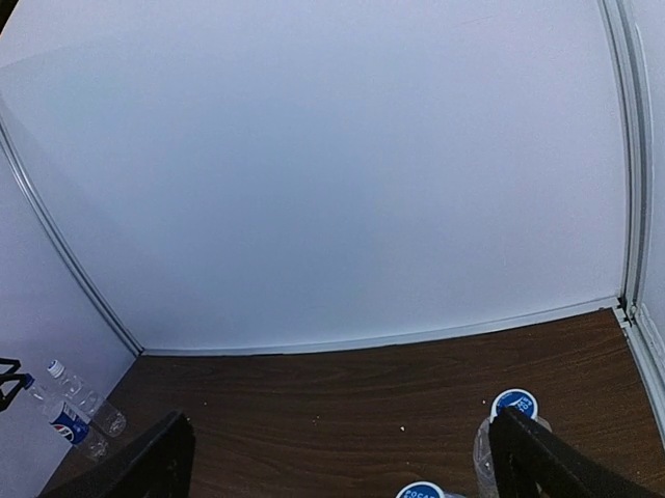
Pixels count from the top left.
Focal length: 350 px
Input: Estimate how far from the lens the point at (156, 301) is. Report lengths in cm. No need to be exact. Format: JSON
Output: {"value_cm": 75}
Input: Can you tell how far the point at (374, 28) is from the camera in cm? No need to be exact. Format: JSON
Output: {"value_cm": 36}
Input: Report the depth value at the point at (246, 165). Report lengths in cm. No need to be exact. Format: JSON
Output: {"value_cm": 50}
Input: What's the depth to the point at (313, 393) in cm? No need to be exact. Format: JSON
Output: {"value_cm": 54}
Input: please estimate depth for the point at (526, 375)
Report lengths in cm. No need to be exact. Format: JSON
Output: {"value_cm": 41}
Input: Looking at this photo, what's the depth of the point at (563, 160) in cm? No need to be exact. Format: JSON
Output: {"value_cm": 38}
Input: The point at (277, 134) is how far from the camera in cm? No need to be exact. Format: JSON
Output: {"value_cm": 46}
